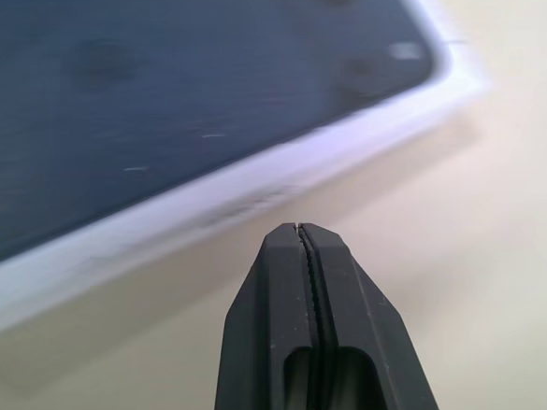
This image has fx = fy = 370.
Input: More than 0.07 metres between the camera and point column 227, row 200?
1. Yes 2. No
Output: 1
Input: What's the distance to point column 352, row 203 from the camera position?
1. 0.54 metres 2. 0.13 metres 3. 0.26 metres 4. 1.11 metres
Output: 2
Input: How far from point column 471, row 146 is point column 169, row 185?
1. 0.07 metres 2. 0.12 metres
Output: 2
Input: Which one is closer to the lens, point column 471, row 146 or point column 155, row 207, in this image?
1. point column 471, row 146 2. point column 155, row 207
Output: 2
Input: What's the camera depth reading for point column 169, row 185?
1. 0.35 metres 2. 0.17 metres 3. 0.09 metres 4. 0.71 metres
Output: 3
